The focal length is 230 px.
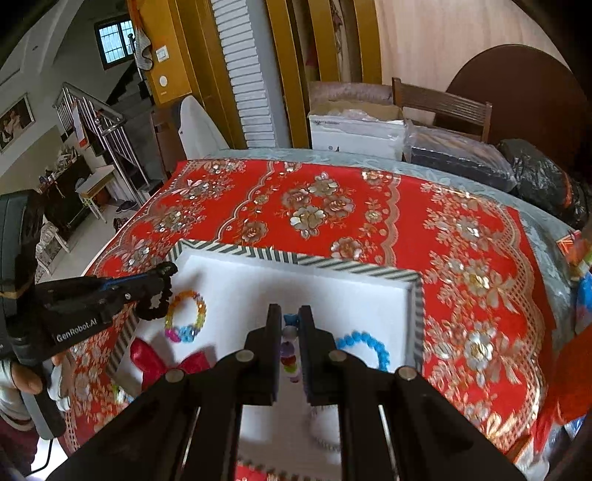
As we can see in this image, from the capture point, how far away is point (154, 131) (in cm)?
104.5

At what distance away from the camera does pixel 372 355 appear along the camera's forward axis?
203 mm

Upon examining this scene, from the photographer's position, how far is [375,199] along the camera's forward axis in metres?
0.363

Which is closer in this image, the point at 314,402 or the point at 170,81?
the point at 314,402

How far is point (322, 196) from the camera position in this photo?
0.387 meters

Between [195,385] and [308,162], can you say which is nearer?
[195,385]

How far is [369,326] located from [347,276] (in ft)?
0.212

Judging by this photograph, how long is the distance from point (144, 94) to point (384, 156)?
3.770m

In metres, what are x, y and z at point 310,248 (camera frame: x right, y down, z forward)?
(0.035, -0.007, 0.314)

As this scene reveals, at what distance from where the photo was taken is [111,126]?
1.307m

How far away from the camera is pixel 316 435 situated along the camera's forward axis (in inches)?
6.27

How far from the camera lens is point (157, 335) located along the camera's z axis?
25.1 centimetres

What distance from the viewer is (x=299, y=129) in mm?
949

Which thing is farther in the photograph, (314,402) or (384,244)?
(384,244)

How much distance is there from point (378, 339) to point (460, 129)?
93.1 centimetres

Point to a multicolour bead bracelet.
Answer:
[289, 350]

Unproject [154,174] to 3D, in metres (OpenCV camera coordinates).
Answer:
(-1.396, -0.840, 2.023)

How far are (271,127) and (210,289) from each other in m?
0.969
